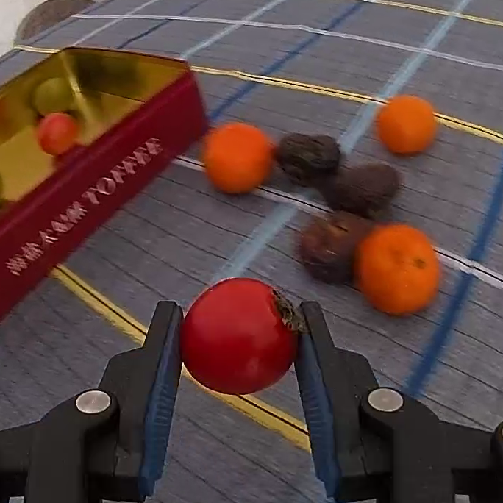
1. If the dark fruit seen at <331, 239> were turned to face away from the red fruit seen at <240, 332>, which way would it face in the image, right or left?
Right
2. If I exchange the positions of the red fruit seen at <240, 332> and the dark fruit seen at <331, 239>, which way does the red fruit seen at <240, 332> travel in this photo, left or right?
Right
3. Would the red fruit seen at <240, 332> need a longer hook than the dark fruit seen at <331, 239> to pull it in to the camera?
No
4. With depth measured from the camera, does `depth(the dark fruit seen at <331, 239>) < depth(the red fruit seen at <240, 332>)` hold?
No
5. Trimming the image upward from its lower edge, which of the red fruit seen at <240, 332> or the red tomato seen at <56, 133> is the first to be trimmed off?
The red fruit
